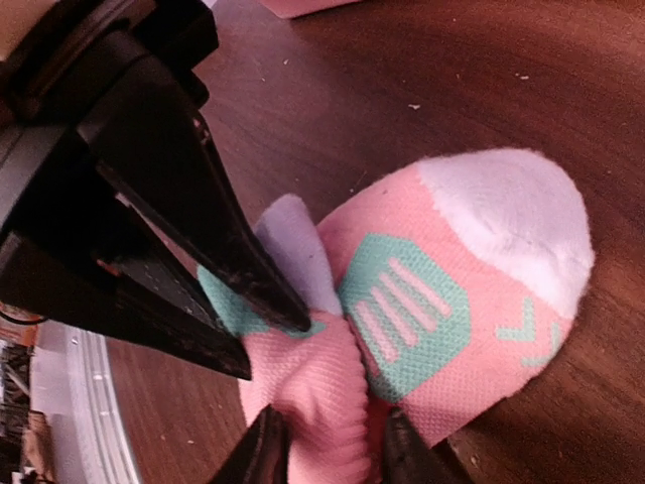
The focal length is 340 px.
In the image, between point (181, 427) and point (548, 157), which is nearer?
point (548, 157)

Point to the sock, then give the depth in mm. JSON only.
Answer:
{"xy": [474, 292], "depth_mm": 84}

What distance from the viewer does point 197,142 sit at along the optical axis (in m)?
0.062

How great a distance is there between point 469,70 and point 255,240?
0.113 metres

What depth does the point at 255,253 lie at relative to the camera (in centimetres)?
7.9

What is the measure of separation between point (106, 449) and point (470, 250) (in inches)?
12.53

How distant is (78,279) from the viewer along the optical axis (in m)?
0.061

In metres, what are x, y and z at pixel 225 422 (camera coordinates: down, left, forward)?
(0.087, 0.049, 0.142)

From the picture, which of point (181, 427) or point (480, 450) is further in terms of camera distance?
point (181, 427)

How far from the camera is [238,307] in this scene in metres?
0.101

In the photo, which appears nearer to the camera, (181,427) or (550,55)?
(550,55)

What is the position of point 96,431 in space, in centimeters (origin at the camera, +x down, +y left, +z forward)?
(17.8, 21.6, 23.3)

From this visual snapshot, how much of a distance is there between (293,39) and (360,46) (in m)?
0.077

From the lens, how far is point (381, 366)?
93mm

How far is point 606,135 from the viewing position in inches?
3.24

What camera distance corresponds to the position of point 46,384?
1.387ft

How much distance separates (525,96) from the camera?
0.104 meters

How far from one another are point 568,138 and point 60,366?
1.899 feet
